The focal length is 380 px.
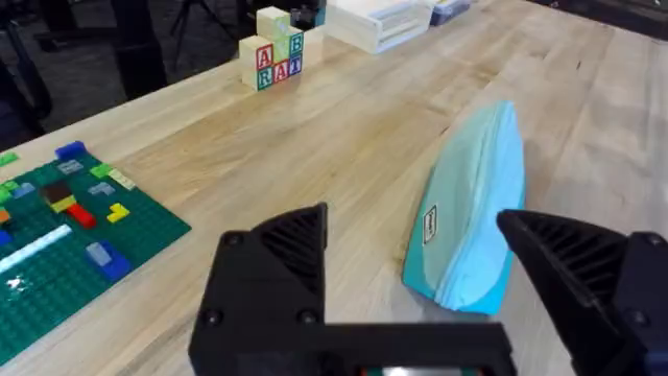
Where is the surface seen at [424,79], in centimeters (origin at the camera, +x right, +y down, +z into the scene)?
(14.5, -17.4, 59.1)

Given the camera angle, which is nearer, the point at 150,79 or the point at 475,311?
the point at 475,311

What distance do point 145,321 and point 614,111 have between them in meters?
0.686

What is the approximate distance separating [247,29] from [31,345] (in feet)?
9.039

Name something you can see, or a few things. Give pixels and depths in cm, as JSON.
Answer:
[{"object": "bag", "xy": [475, 209], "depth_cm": 25.3}]

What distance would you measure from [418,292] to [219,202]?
195 mm

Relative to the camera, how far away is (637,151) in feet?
1.664

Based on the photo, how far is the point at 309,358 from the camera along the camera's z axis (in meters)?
0.092

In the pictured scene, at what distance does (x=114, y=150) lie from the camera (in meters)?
0.392

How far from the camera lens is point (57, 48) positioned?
2.252m

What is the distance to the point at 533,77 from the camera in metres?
0.641

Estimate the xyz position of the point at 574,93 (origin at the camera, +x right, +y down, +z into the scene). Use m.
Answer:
(0.393, -0.159, 0.615)

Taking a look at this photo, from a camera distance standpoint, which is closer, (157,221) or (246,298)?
(246,298)

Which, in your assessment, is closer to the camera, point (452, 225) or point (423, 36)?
point (452, 225)

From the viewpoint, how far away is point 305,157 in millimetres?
418

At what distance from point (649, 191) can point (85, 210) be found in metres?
0.592

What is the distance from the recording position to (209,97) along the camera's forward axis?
19.14 inches

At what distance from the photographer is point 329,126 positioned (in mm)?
468
